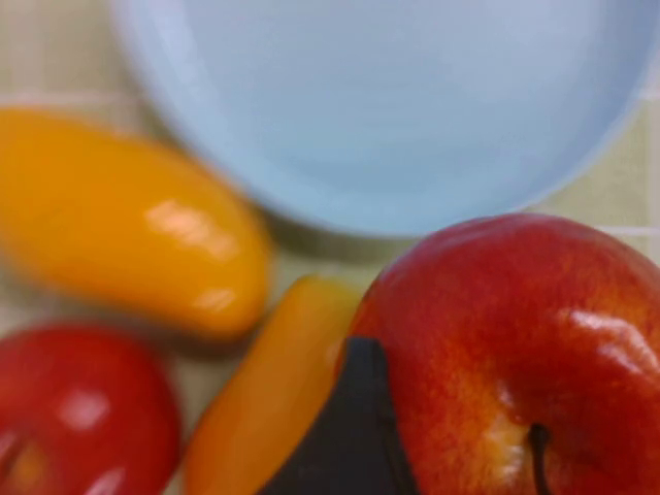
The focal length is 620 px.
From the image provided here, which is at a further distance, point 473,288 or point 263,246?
point 263,246

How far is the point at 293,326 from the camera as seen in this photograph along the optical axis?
0.631 feet

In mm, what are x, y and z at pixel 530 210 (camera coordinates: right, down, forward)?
(77, -19, 237)

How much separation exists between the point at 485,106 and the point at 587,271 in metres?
0.137

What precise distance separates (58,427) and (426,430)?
133 millimetres

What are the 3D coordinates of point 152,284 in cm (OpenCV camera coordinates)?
(-5.6, 0.7, 20.2)

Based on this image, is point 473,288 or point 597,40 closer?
point 473,288

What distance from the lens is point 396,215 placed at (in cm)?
23.0

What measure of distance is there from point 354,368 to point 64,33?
0.768ft

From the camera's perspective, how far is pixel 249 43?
24.8cm

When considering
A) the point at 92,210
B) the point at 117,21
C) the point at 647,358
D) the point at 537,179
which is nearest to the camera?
the point at 647,358

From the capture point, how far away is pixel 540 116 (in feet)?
0.749

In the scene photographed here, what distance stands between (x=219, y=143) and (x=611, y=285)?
0.161 metres

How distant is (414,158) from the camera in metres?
0.234

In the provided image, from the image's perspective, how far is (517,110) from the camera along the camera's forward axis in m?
0.230

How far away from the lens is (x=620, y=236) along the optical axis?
9.20 inches

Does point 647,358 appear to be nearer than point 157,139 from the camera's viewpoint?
Yes

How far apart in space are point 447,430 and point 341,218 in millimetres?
131

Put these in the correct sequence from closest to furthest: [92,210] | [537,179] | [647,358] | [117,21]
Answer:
[647,358] → [92,210] → [537,179] → [117,21]

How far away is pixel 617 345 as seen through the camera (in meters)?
0.102

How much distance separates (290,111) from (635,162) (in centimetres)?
12.9

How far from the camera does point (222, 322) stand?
209mm

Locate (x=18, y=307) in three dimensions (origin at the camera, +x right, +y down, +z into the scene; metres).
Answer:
(-0.130, 0.020, 0.267)
